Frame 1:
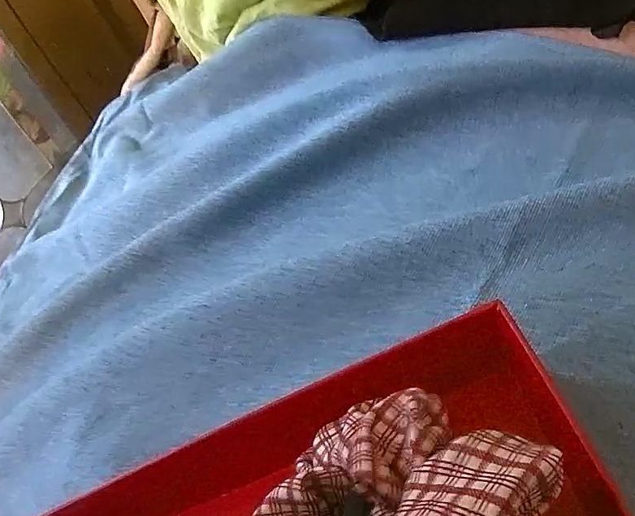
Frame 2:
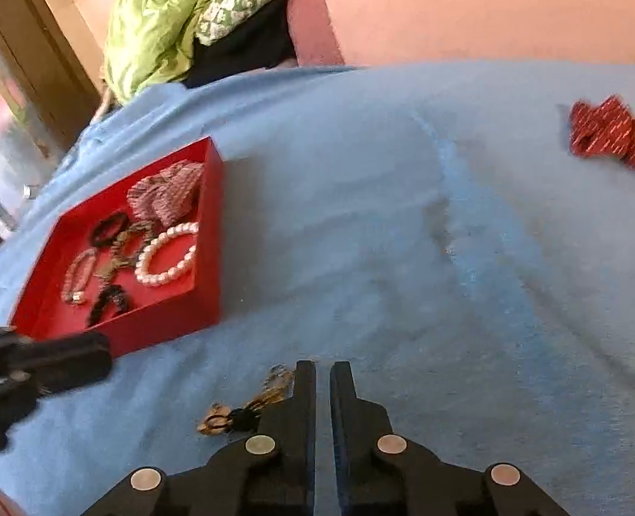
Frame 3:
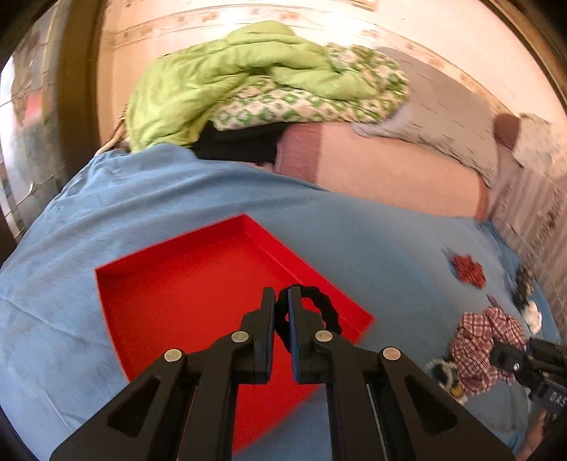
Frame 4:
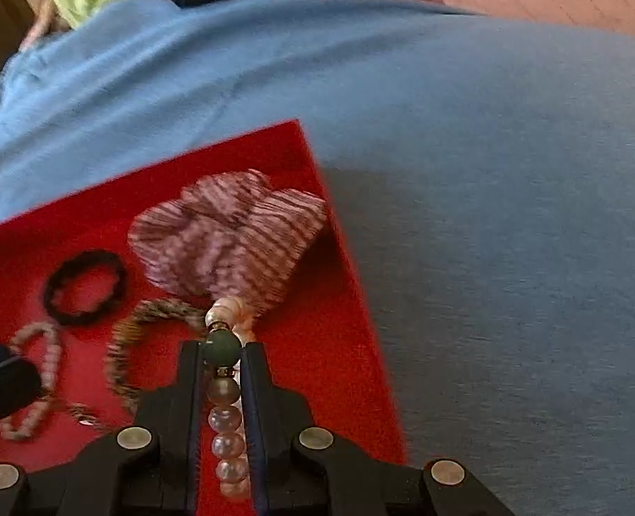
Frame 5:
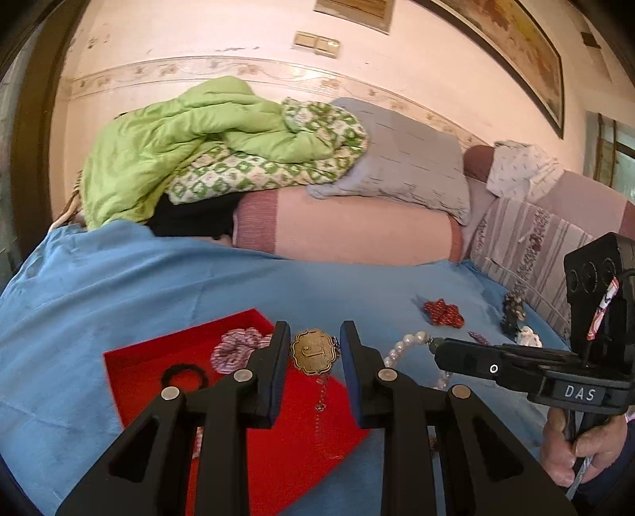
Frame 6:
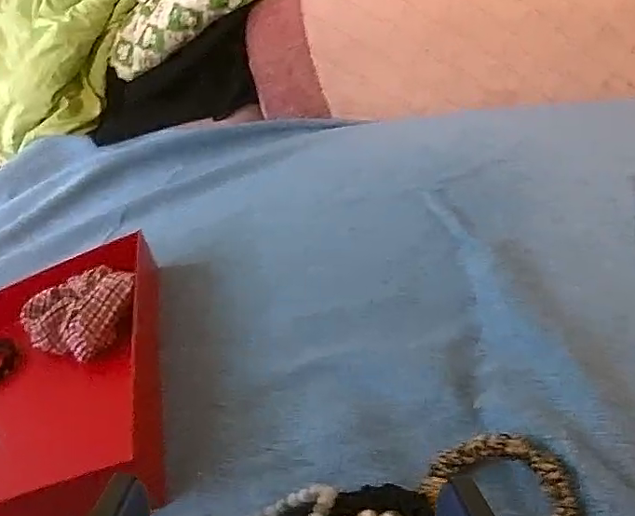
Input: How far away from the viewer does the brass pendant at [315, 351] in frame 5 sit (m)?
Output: Approx. 0.112 m.
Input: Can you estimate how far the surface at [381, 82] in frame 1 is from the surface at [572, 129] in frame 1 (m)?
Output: Approx. 0.112 m.
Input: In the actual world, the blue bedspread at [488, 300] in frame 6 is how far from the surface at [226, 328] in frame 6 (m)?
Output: Approx. 0.159 m.
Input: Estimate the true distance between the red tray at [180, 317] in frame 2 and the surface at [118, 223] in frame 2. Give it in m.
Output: Approx. 0.224 m.
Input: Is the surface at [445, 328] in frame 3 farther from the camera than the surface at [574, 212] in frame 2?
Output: Yes.
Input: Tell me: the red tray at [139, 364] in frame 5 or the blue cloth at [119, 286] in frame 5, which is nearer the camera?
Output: The red tray.
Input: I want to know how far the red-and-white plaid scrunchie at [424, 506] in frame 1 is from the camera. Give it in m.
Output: Approx. 0.087 m.
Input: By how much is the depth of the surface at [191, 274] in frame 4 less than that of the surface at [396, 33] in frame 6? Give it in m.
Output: 0.381 m.
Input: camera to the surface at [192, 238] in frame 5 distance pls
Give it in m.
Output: Approx. 0.542 m.
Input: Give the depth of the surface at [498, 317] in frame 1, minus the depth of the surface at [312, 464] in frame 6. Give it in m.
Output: -0.102 m.
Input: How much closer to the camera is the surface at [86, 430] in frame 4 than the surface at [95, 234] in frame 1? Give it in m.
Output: 0.176 m.
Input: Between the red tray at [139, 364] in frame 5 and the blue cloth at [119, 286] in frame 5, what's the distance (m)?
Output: Approx. 0.183 m.
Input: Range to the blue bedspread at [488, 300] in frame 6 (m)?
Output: Approx. 0.302 m.
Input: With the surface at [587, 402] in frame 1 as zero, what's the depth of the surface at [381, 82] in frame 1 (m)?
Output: Approx. 0.142 m.
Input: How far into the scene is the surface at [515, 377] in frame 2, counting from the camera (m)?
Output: Approx. 0.146 m.
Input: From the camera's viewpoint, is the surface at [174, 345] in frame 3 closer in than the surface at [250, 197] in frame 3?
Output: Yes.
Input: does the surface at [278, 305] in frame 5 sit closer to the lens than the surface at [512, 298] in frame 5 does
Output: Yes.
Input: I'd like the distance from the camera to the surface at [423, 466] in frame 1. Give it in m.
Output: Approx. 0.098 m.
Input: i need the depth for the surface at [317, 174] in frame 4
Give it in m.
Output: Approx. 0.202 m.
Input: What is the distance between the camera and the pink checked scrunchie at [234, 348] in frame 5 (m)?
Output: Approx. 0.279 m.
